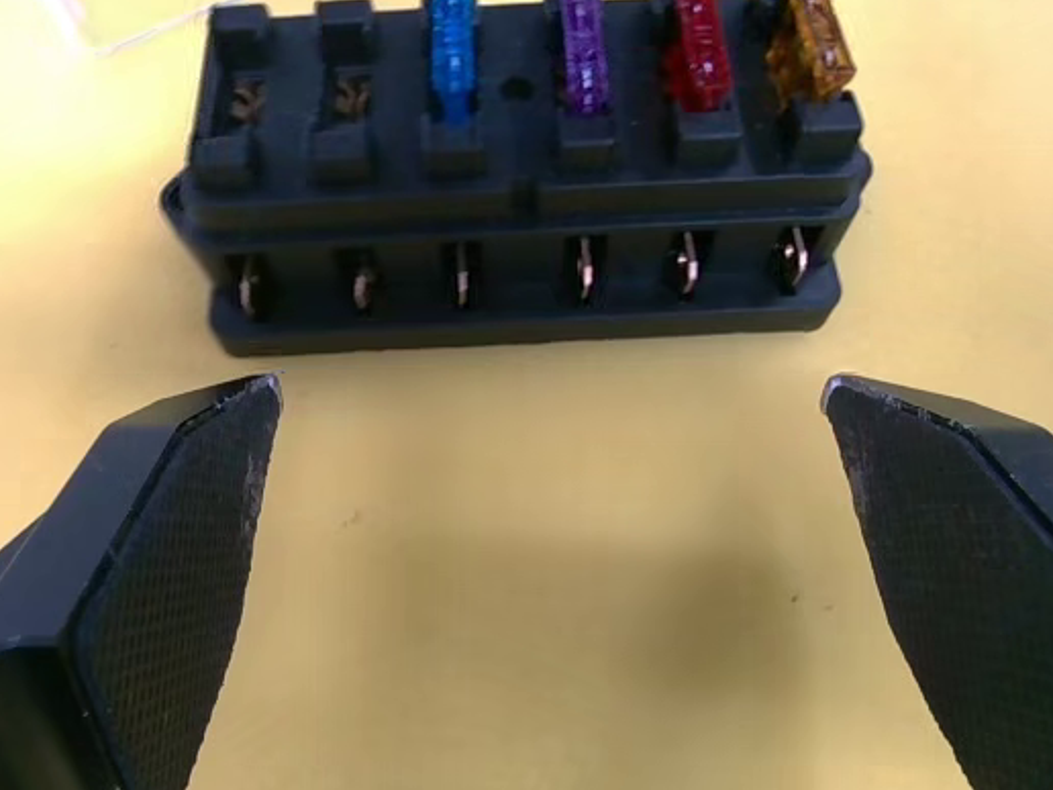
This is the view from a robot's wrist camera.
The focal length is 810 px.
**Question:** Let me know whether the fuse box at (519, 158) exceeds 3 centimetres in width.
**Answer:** yes

